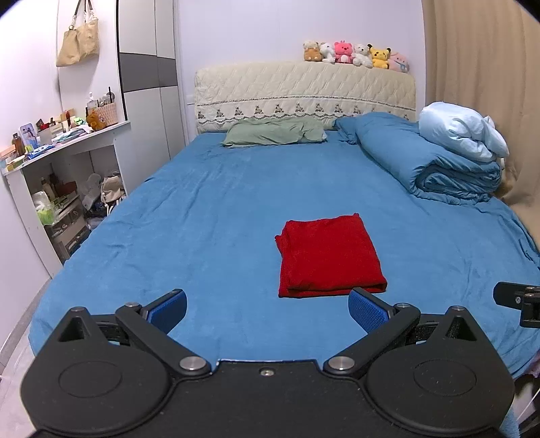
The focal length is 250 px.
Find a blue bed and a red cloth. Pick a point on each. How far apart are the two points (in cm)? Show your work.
Blue bed: at (209, 215), depth ≈ 77.4 cm
Red cloth: at (328, 258), depth ≈ 56.7 cm
Difference in the image plane ≈ 34.9 cm
Depth difference = 77.4 - 56.7 = 20.7 cm
Straight-line distance = √(difference in the image plane² + depth difference²) = √(34.9² + 20.7²) = 40.6 cm
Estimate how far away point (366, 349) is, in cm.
6.5
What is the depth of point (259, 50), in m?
1.539
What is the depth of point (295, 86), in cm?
162.4
